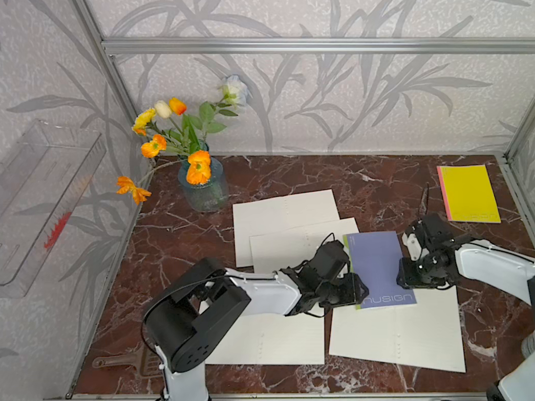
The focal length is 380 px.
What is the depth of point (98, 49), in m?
0.945
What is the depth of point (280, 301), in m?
0.628
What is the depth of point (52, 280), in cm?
82.1
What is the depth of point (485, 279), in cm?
62.0
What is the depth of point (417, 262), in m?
0.851
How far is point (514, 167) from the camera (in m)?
1.261
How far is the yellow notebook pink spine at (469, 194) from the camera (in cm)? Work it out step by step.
Physical span ≈ 16.3 cm
Edges: (443, 196), (495, 192)
Span in the image = √((495 - 443)² + (196 - 192)²) = 52 px
Depth = focal length · physical span / span in the image = 380 · 16.3 / 52 = 119.1 cm
